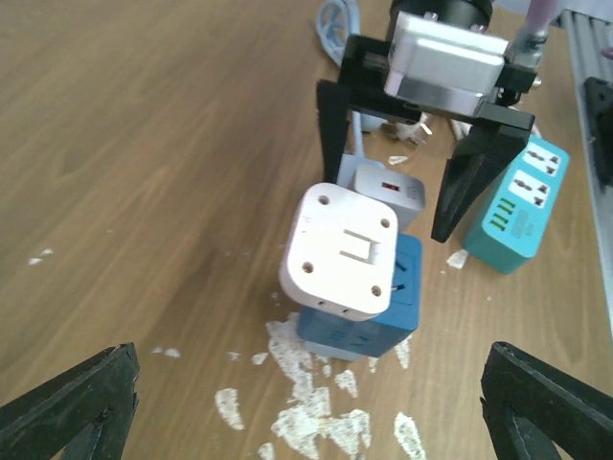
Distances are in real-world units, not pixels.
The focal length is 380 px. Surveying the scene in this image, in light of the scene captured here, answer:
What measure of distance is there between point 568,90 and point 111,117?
562 millimetres

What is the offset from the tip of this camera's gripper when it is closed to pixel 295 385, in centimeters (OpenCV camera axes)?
(-0.7, 6.7, 15.6)

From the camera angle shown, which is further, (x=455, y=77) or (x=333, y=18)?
(x=333, y=18)

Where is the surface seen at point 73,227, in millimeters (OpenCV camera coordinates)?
(-179, -5, 287)

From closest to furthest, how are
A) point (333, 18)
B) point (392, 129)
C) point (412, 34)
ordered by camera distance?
point (412, 34) → point (392, 129) → point (333, 18)

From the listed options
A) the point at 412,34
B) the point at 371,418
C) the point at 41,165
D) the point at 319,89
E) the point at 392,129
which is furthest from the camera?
the point at 392,129

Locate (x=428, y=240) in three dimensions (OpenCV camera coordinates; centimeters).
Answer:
(10.9, 0.5, 33.2)

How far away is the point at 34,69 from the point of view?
1.216 feet

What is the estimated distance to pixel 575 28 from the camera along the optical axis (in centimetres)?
60.0

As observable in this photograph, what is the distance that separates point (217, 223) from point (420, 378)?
19.4cm

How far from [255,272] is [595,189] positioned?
37.9 cm

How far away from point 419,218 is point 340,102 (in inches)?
6.67

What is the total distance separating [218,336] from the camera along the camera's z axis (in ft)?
0.85

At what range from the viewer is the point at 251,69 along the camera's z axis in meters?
0.42

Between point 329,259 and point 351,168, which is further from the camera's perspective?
point 351,168

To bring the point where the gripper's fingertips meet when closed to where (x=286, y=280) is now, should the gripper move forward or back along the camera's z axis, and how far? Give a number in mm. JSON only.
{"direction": "forward", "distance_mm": 79}

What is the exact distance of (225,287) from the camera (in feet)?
0.92

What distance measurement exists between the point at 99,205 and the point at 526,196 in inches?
14.43

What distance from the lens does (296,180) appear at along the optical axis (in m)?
0.34

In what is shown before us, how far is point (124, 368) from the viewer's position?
0.09m

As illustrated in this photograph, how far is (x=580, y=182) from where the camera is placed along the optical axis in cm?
40.4

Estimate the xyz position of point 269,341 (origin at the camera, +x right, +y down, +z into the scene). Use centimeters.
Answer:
(-2.5, 7.6, 26.4)

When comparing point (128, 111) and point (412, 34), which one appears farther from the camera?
point (128, 111)

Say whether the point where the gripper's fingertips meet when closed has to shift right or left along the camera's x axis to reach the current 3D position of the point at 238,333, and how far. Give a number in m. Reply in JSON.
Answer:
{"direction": "left", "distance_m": 0.047}

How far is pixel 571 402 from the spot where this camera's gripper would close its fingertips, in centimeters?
5.5

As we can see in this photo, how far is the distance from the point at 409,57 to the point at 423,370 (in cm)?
21.2

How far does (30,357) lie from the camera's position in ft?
0.77
